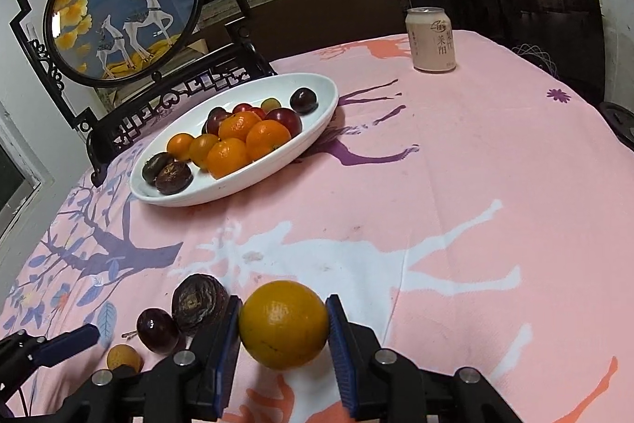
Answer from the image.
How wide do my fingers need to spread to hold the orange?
35 mm.
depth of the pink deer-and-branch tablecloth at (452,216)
159 mm.
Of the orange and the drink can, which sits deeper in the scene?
The drink can.
